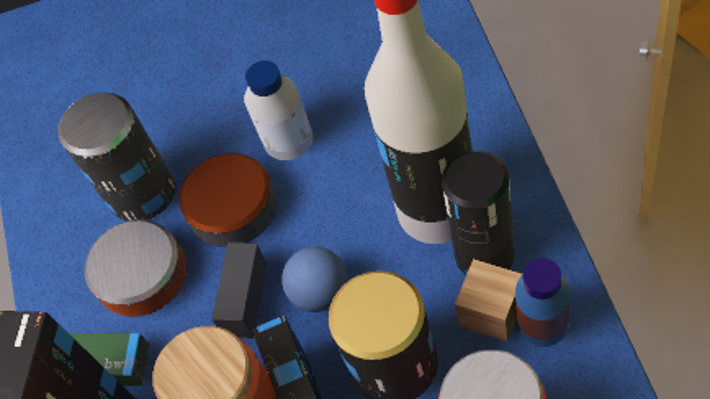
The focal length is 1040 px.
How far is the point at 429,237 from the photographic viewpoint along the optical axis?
3.043ft

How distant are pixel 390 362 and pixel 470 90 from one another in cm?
33.8

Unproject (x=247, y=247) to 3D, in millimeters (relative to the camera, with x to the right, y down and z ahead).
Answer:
(-93, 42, 923)

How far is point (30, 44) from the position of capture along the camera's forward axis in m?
1.140

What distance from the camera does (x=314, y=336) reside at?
910 mm

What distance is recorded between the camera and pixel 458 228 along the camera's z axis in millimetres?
837

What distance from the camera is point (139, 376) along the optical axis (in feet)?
2.985

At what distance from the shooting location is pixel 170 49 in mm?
1105

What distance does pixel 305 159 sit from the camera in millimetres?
1007

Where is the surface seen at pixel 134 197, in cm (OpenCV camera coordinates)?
(-19.8, -0.2, 96.2)

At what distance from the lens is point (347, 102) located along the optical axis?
1.033 metres

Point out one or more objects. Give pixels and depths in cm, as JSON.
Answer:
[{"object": "can", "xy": [228, 200], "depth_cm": 95.5}, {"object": "bottle", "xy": [542, 303], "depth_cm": 80.8}, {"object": "box", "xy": [41, 394], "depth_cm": 73.5}]
